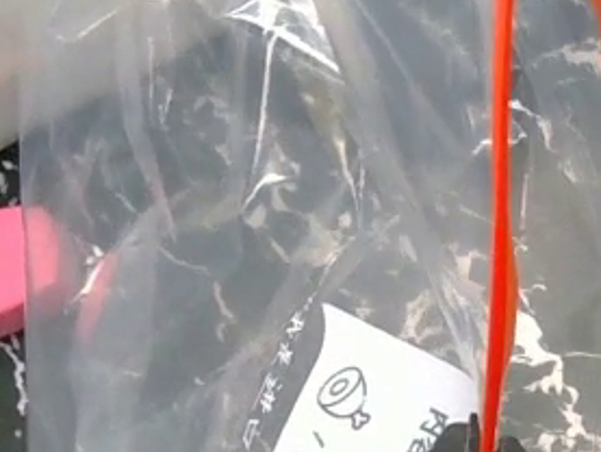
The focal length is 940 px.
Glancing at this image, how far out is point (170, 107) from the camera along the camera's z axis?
0.35 metres

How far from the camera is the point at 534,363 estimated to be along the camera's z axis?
31.1 centimetres

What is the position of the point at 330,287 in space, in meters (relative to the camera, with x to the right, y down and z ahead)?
(0.012, 0.022, 0.334)

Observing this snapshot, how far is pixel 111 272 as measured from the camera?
342 mm

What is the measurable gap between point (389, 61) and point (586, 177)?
83mm

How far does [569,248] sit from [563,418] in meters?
0.07

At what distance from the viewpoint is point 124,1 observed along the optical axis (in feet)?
1.13

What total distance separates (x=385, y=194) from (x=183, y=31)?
8.8cm

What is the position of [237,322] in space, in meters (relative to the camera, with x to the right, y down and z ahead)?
(-0.020, 0.034, 0.337)

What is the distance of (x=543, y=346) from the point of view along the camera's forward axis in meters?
0.31

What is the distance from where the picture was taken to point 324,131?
1.124 feet

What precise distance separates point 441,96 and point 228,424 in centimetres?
13.7

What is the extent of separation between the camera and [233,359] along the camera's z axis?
0.33 meters

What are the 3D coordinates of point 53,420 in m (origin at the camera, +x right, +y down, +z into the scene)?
(-0.084, 0.068, 0.343)

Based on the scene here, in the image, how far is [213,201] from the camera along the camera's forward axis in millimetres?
343

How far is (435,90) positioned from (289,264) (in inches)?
3.19

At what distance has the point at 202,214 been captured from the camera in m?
0.34
